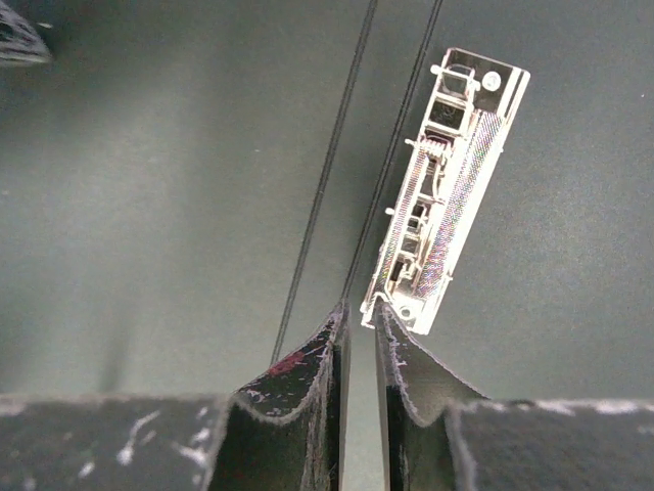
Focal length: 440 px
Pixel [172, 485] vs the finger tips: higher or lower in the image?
Lower.

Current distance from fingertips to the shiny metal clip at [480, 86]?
8.4 cm.

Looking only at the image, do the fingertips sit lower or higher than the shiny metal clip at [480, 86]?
Lower.

